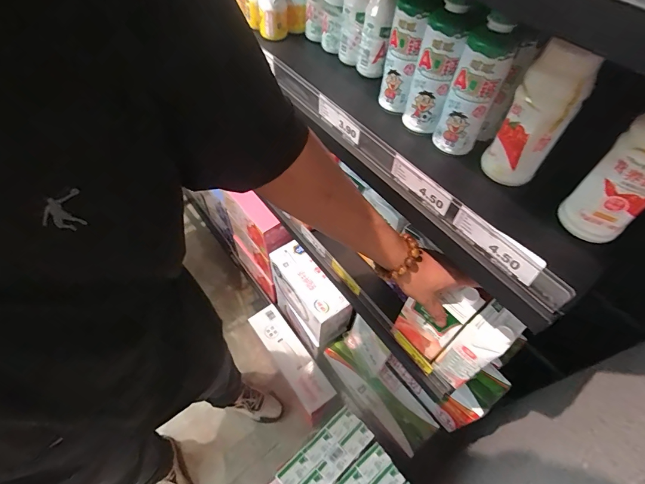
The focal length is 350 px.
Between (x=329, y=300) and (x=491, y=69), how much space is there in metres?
0.684

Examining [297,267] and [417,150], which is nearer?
[417,150]

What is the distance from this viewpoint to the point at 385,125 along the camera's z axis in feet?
1.892

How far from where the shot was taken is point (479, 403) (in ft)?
2.496

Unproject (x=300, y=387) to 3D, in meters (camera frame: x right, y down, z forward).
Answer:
(-0.066, 0.432, 1.041)

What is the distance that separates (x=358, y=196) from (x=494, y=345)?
291 mm

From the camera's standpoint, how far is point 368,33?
0.540 m

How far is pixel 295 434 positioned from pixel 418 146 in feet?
3.301

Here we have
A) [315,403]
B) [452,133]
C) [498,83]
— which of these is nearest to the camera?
[498,83]

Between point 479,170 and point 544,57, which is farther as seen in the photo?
point 479,170

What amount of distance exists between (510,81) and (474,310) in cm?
31.1

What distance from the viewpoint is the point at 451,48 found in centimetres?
41.0

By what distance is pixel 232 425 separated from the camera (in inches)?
46.50

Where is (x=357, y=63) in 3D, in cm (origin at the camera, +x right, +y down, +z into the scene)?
(5.9, -29.9, 58.9)

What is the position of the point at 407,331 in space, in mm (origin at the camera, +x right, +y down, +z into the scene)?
(156, 164, 643)

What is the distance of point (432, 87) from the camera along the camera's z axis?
44.9 cm

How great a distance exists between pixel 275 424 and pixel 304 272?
56.2cm

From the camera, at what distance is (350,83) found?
0.599 metres

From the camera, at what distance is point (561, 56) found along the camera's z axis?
0.333m

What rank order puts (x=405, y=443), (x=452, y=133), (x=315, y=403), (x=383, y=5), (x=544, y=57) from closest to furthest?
1. (x=544, y=57)
2. (x=452, y=133)
3. (x=383, y=5)
4. (x=405, y=443)
5. (x=315, y=403)

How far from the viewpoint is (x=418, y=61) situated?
454mm

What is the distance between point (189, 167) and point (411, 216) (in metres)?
0.270

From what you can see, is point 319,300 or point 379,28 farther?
point 319,300
